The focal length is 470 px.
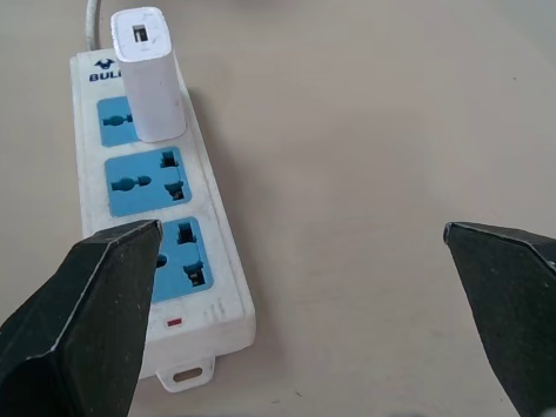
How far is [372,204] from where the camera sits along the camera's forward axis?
0.234 metres

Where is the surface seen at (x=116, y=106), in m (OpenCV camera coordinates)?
(-0.080, -0.051, 0.226)

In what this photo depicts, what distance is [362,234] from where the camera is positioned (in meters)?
0.226

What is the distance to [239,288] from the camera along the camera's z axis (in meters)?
0.177

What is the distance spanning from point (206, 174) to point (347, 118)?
10.2 centimetres

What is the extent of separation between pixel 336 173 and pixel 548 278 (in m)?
0.177

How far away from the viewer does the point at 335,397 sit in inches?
7.18

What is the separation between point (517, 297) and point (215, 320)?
0.366 feet

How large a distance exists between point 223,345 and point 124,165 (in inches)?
3.57

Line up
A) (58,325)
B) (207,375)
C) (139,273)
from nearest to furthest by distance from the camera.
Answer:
(58,325), (139,273), (207,375)

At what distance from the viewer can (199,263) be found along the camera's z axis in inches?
7.12

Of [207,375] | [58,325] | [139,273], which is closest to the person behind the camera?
[58,325]

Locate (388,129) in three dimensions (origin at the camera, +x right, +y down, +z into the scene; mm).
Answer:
(63, -45, 264)

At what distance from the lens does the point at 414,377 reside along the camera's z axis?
187 millimetres

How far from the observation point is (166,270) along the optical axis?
0.177 meters

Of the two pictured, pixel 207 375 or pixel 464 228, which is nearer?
pixel 464 228

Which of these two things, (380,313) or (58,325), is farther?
(380,313)

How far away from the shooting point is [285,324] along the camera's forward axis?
7.72 inches

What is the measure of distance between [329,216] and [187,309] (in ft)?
0.301

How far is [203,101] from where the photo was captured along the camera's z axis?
266mm

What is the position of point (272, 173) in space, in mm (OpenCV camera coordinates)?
(-3, -19, 244)

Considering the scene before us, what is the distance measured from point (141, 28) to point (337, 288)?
0.467ft
